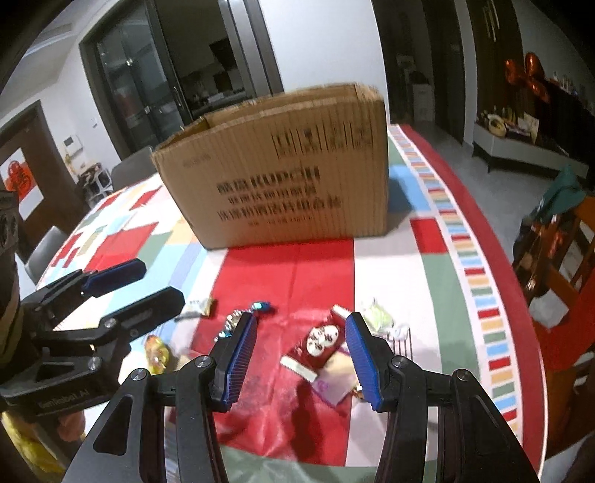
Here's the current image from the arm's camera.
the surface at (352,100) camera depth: 5.6 inches.
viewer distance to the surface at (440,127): 94.5 inches.
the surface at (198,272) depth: 10.8 inches.
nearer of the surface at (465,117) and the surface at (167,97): The surface at (167,97).
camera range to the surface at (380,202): 8.3 inches.
